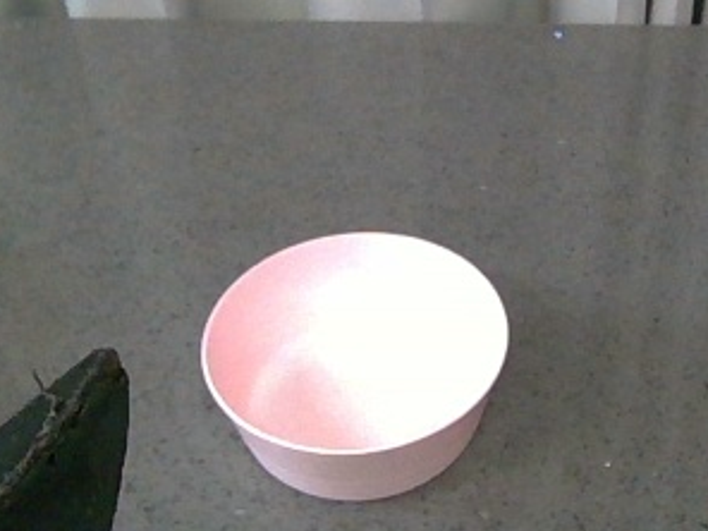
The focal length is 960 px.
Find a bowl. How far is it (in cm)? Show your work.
Pixel: (355, 352)
Edges: (245, 439), (483, 275)
Size in pixels = √((483 - 245)² + (439 - 275)²) = 289 px
True size ≈ 11.8 cm
Depth = focal length · true size / size in pixels = 960 · 11.8 / 289 = 39.2 cm
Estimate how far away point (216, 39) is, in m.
0.677
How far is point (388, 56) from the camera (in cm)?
65.7
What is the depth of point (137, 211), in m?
0.511
